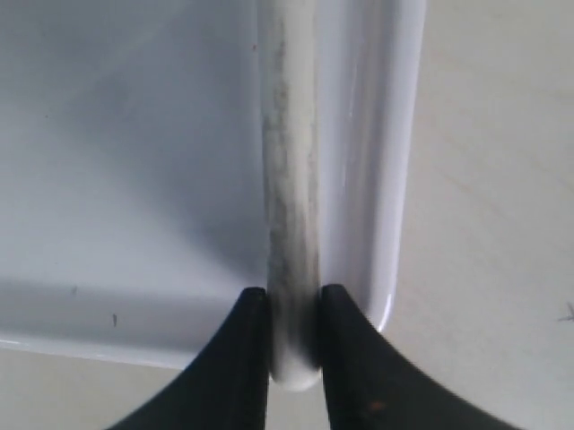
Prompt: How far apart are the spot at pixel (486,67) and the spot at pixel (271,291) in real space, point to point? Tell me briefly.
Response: I get 81 mm.

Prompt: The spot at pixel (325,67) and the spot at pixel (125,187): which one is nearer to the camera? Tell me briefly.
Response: The spot at pixel (325,67) is in front.

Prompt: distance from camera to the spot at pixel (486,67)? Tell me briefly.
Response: Maybe 117 mm.

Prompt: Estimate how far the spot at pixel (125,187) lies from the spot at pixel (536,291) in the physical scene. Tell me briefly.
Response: Close to 126 mm.

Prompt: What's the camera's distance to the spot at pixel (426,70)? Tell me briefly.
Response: Depth: 119 mm.

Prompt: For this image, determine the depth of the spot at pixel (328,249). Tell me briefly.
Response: I'd say 128 mm.

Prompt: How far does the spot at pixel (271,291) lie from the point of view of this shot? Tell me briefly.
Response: 110 mm from the camera.

